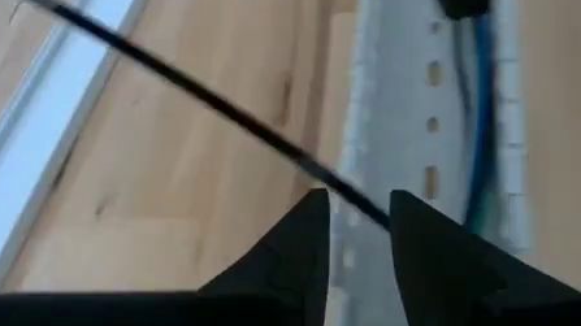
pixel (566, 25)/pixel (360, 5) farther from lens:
pixel (360, 5)
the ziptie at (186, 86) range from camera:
8.9 inches
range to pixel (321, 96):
7.7 inches
